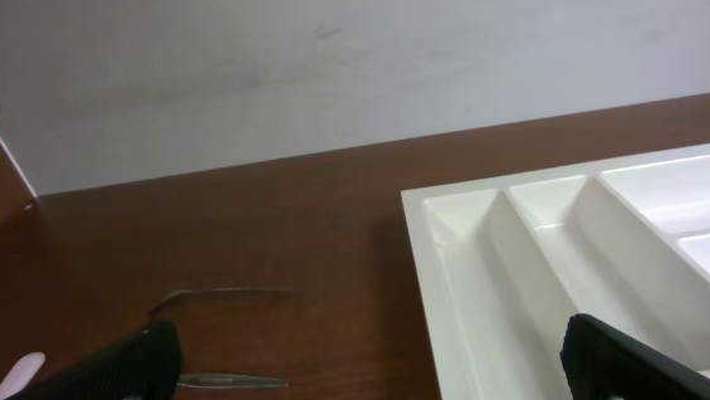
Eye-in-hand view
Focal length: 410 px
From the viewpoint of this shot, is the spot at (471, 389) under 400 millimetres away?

yes

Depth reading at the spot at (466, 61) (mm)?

564 millimetres

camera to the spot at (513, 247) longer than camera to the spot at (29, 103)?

no

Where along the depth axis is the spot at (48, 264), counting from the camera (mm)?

496 millimetres

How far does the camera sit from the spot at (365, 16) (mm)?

538 millimetres

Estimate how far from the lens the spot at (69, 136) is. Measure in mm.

625 millimetres

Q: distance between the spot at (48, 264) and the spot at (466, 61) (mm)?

589 millimetres

